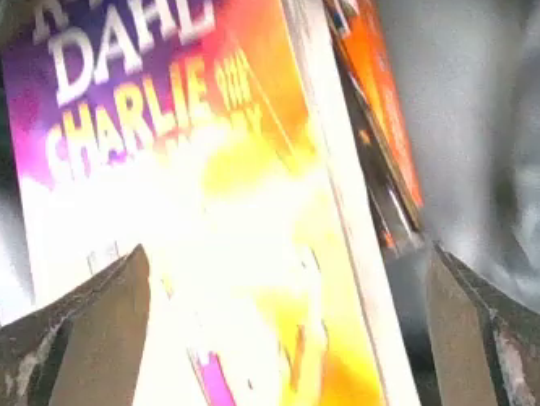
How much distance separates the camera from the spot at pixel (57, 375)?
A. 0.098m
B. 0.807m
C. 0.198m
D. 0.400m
A.
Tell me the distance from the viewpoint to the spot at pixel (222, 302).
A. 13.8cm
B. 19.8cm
B.
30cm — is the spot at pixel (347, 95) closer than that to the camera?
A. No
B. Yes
B.
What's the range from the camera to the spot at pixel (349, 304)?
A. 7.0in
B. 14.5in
A.
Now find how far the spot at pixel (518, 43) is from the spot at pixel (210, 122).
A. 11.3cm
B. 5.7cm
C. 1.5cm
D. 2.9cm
A.
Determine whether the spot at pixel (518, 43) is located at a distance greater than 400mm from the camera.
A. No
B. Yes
A.
